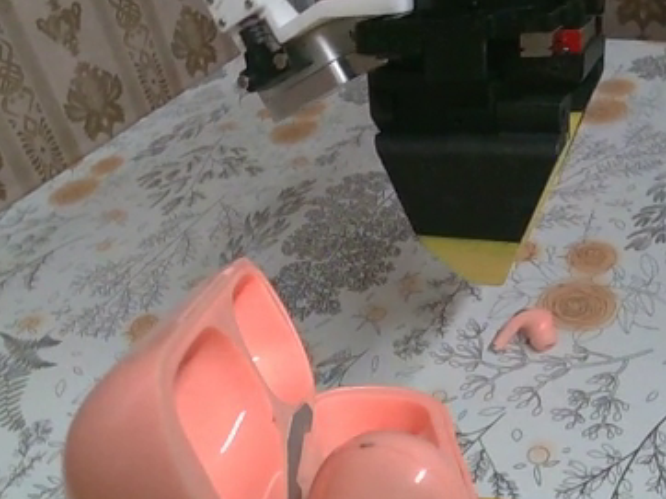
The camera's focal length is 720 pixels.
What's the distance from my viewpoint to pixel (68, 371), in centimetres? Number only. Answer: 40.0
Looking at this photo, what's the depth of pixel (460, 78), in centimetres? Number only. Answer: 21.3
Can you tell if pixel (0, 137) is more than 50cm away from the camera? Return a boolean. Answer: true
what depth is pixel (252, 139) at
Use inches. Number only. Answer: 23.5
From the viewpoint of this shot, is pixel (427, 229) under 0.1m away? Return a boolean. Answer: false
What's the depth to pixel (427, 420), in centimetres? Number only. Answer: 9.4
